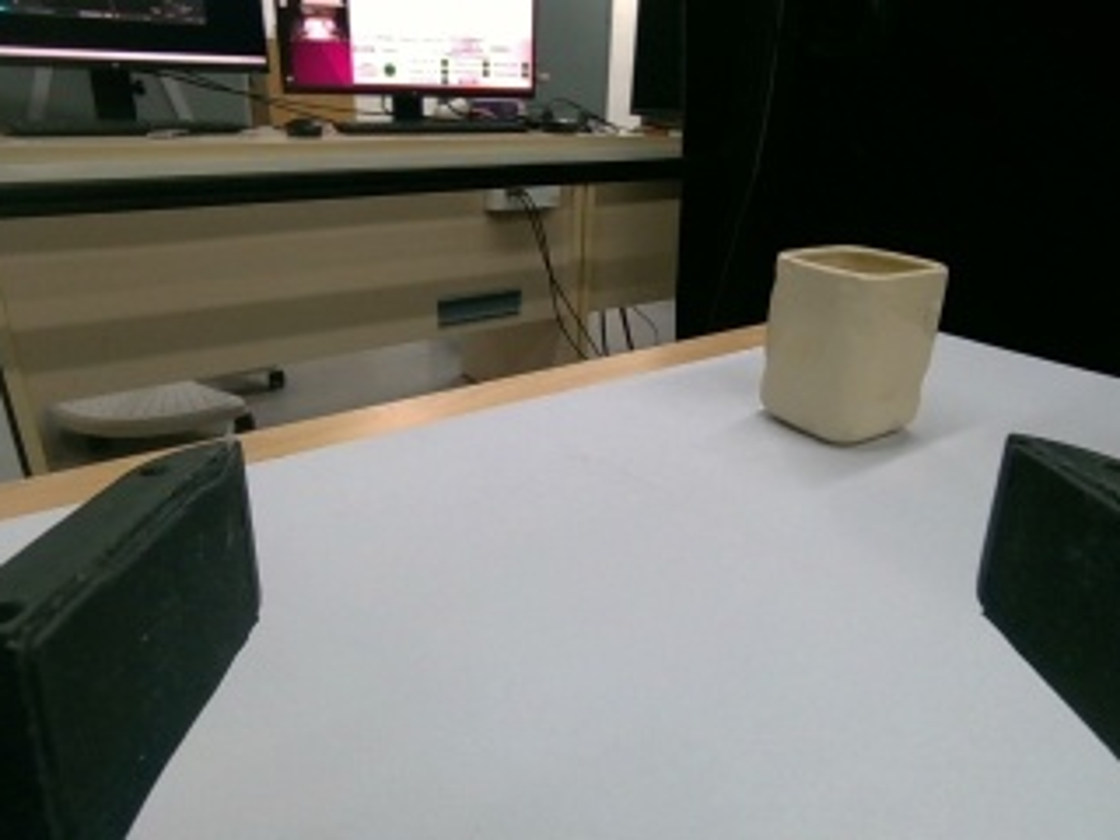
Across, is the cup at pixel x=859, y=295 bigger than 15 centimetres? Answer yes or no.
no

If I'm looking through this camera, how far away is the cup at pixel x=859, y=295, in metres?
about 0.43 metres

